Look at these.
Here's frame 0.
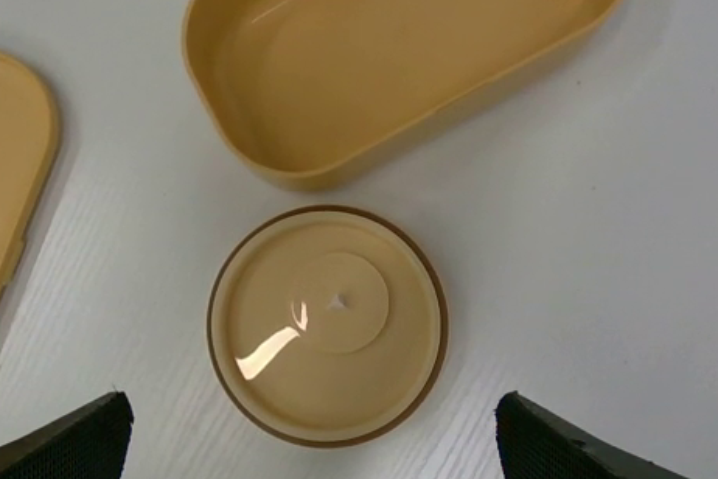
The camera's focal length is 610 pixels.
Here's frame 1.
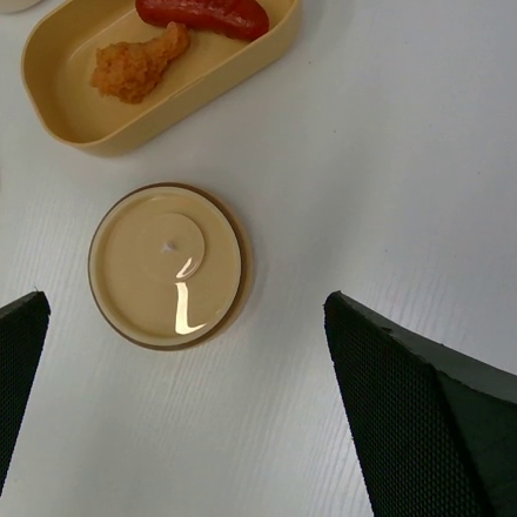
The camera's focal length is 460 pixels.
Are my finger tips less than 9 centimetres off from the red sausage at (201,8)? No
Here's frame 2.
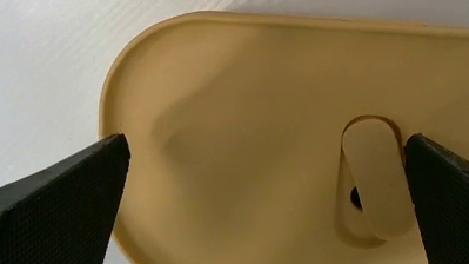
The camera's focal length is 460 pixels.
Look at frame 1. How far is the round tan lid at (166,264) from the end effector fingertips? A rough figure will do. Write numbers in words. Sixteen centimetres
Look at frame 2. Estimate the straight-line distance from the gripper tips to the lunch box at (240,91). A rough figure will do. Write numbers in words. Two centimetres
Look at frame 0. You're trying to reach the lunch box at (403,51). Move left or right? Right
